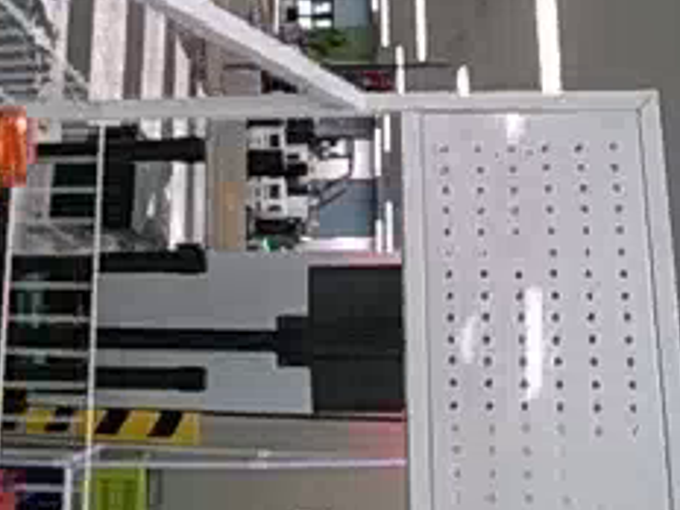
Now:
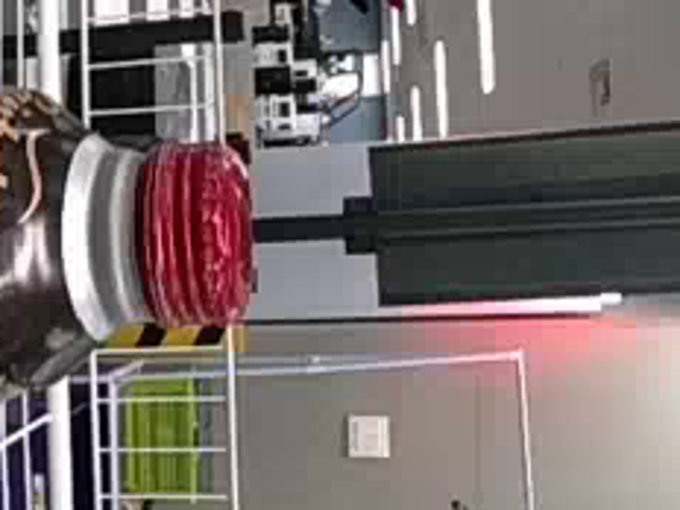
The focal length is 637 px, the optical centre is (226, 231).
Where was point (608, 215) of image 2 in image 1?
hidden
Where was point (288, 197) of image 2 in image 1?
[249, 295]
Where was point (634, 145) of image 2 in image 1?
hidden
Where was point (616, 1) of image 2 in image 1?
hidden
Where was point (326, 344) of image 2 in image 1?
[277, 437]
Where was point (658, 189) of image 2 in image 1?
hidden
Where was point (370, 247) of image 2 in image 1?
[301, 359]
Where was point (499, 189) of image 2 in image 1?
hidden
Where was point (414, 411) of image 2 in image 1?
[357, 508]
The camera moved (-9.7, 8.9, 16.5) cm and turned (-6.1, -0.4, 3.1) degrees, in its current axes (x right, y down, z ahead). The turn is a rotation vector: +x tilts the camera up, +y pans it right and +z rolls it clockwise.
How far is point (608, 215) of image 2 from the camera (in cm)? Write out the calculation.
Same point in image 1: hidden, so can't triangulate
Depth by eye ≈ 119.3 cm
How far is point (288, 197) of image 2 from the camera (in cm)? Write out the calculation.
Same point in image 1: (249, 295)
Lens distortion: small
With the camera's turn undone = (249, 295) rotated by (6.1, 0.4, -3.1) degrees = (255, 226)
Shift in x = 255 − 288 = -33 px
Pixels from centre = 255 − 226 = 29 px
Depth = (focal length × move right − pixels from centre × move ahead) ÷ shift = (637 × (-9.7) − 29 × 16.5) ÷ (-33) = (-6178.9 − 478.5) ÷ (-33) = -6657.4 ÷ (-33) = 201.7 cm
